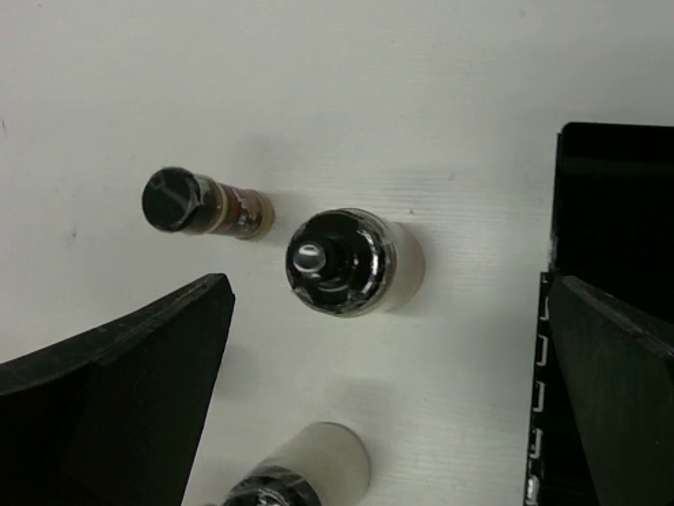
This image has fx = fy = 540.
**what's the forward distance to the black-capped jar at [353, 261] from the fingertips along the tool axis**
around 8.4 cm

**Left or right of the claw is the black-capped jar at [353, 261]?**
left

